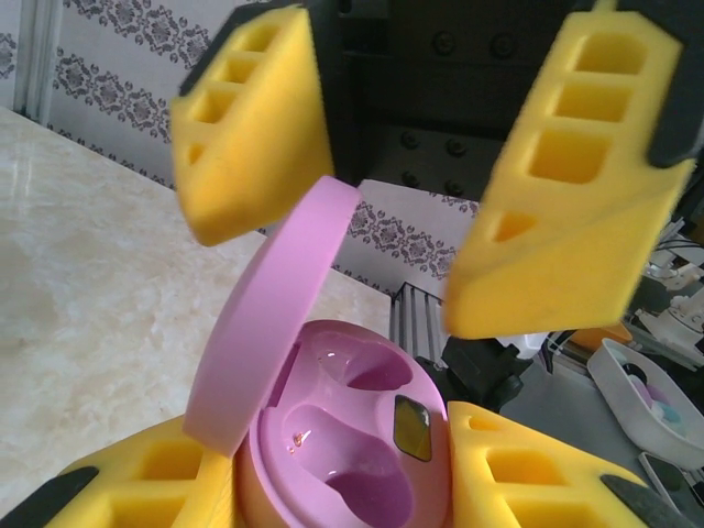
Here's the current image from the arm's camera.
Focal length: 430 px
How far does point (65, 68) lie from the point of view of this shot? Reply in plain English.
The depth is 71.8 centimetres.
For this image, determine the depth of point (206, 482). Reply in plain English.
It's about 6.1 centimetres away.
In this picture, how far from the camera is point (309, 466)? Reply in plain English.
It's roughly 7.5 centimetres from the lens.
